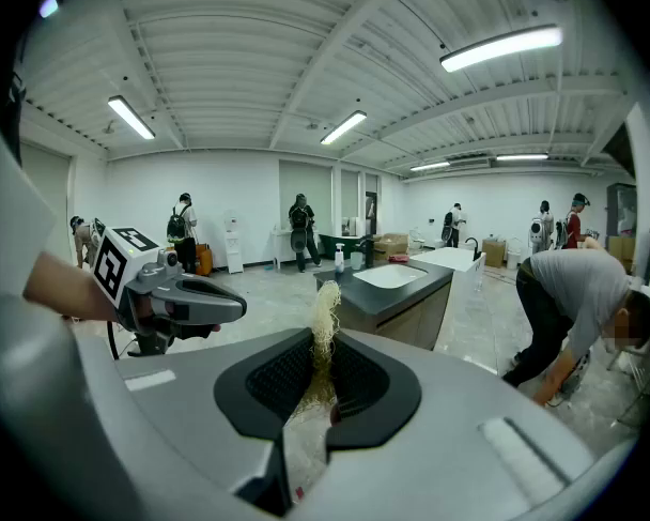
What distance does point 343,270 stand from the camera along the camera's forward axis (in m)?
1.015

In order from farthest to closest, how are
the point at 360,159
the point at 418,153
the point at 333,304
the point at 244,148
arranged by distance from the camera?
the point at 360,159 → the point at 418,153 → the point at 244,148 → the point at 333,304

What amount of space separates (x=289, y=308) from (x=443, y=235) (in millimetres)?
4811

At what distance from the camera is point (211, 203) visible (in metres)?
2.931

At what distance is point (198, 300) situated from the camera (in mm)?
143

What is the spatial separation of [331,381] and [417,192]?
6.369m

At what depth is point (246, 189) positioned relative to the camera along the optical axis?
323.9 cm

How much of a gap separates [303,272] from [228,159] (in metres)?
3.005

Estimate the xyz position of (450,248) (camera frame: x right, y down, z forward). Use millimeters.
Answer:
(2182, -172, 2403)

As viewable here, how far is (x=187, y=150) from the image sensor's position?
7.764 feet

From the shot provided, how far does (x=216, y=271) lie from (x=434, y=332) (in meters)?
3.984

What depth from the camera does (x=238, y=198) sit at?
3.205m

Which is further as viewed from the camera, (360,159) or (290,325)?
(360,159)

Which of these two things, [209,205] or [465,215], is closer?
[209,205]

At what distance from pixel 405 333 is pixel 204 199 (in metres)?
3.998

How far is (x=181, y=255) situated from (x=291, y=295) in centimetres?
200.1

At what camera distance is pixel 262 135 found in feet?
9.004

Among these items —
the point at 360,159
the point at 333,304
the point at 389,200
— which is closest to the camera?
the point at 333,304

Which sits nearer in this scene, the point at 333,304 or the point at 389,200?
the point at 333,304

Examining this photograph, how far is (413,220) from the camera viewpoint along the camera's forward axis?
5321 millimetres

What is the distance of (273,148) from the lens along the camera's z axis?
10.027 feet

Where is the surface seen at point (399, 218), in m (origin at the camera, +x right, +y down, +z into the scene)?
(2.707, -1.490, 5.454)

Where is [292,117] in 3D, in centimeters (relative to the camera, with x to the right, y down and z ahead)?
(-56.4, -246.0, 216.3)
